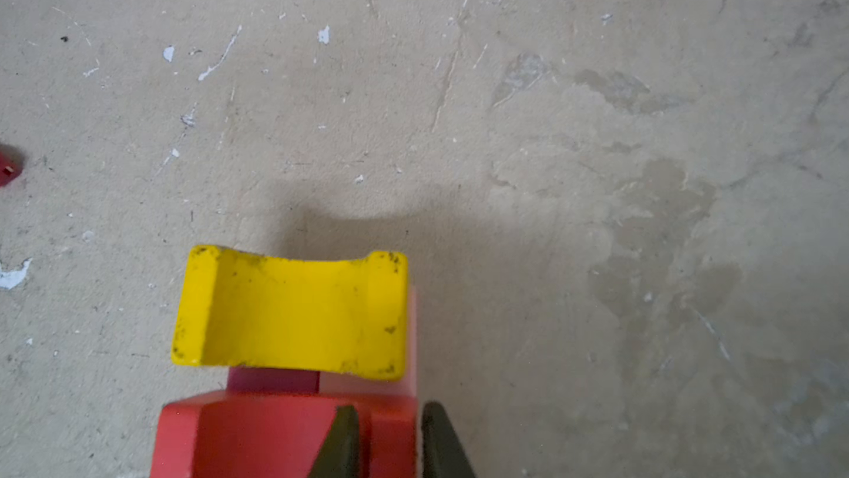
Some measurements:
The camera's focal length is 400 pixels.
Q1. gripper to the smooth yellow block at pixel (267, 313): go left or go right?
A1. The answer is left.

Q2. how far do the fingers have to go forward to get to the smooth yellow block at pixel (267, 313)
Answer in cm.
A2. Approx. 2.2cm.

